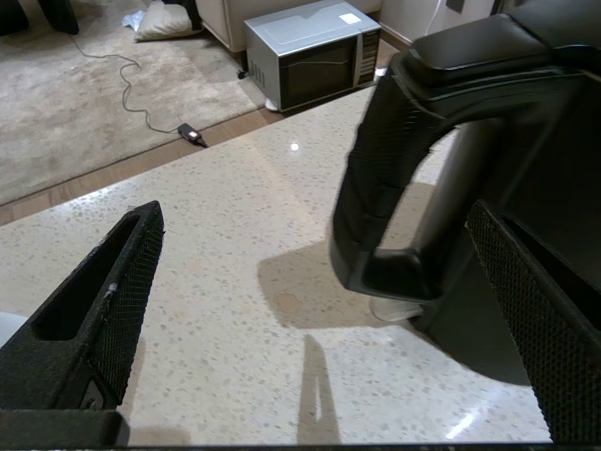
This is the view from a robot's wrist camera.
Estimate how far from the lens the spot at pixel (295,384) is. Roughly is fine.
Approximately 23 cm

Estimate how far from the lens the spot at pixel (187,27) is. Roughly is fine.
Approximately 211 cm

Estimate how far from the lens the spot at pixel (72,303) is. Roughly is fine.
Approximately 8 cm

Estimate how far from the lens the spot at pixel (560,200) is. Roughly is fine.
Approximately 15 cm

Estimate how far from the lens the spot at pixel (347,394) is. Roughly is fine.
Approximately 23 cm

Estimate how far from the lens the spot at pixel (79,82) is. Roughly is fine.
Approximately 190 cm

